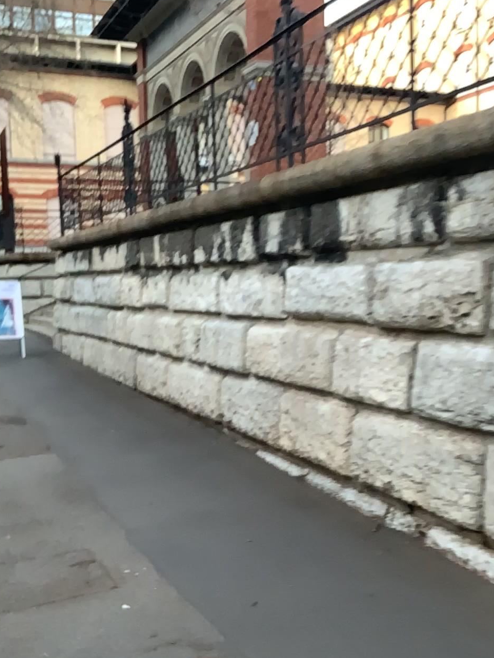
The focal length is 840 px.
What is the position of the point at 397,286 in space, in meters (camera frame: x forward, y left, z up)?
(4.57, -0.82, 0.23)

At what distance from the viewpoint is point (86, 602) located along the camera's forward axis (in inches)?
138

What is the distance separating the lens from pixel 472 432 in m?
3.91

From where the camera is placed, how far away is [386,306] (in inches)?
183

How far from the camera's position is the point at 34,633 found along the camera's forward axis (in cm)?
321

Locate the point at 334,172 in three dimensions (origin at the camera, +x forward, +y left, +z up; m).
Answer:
(4.91, -0.51, 0.91)

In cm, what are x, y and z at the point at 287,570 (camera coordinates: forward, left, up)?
(387, -19, -112)

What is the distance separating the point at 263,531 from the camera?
449cm

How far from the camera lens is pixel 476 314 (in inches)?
156

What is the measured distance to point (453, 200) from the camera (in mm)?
4179

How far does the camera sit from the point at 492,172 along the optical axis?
12.9 feet

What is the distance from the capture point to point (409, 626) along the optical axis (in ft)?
10.6
